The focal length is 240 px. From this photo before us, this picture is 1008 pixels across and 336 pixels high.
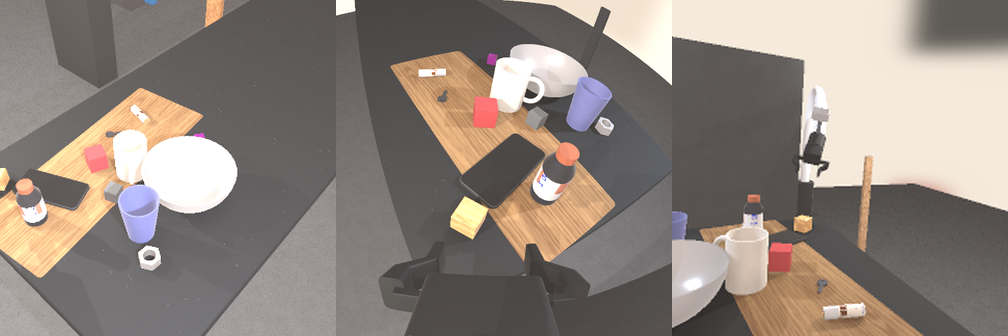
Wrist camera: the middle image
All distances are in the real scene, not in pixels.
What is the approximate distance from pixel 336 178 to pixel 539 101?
52.13 inches

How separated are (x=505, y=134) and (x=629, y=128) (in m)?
0.35

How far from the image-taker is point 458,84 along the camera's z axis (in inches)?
20.72

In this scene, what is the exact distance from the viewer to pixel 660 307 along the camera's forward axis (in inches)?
14.86

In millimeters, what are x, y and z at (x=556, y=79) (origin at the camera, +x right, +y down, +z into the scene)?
(144, -239, 614)

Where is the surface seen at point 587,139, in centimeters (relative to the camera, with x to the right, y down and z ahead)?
(18.2, -6.1, 49.8)

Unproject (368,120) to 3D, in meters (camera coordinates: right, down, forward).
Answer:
(-1.008, -0.362, 1.567)

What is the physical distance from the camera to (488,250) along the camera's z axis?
1.020 ft

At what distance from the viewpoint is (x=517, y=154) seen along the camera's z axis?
41.6cm

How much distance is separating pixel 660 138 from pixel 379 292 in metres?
2.82

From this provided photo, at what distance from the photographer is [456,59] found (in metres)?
0.60

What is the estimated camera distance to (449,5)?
93.3 cm

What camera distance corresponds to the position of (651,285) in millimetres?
545

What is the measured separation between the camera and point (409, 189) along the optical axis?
340mm

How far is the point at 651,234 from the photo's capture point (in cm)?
147.4

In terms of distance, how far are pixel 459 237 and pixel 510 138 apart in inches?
8.14
